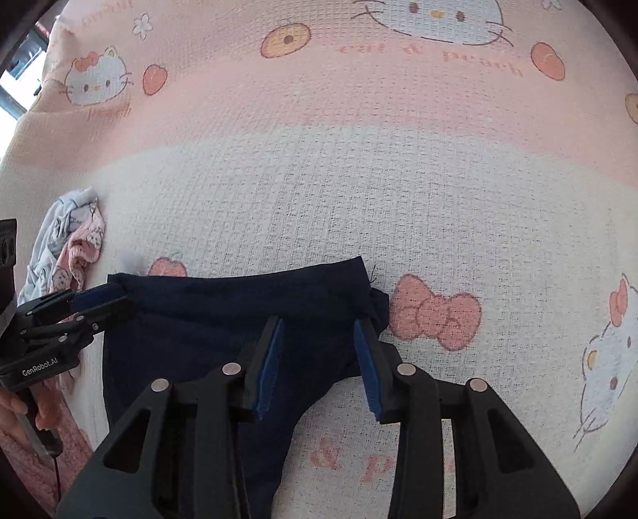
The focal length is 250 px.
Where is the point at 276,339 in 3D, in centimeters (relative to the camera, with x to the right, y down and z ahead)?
(-1.8, 3.1, 9.8)

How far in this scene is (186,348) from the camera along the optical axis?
15.7 cm

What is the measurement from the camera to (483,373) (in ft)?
0.383

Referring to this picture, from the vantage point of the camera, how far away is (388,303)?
0.467 feet

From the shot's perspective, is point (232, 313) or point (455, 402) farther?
point (232, 313)

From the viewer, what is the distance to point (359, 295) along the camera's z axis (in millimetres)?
138

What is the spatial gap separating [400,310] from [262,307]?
86mm

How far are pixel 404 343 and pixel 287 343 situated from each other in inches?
2.74

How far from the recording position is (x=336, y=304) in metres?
0.140

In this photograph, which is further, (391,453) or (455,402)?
(391,453)

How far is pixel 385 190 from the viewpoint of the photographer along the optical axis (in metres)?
0.166

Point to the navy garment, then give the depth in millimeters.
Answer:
[223, 315], 156 millimeters

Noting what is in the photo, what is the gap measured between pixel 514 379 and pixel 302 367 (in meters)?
0.138

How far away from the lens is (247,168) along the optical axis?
0.199 m

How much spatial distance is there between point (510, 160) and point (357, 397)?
217mm

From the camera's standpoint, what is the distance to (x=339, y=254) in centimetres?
16.1

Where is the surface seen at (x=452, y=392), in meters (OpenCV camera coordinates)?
(0.046, 0.044, 0.067)

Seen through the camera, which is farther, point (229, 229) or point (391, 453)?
point (229, 229)
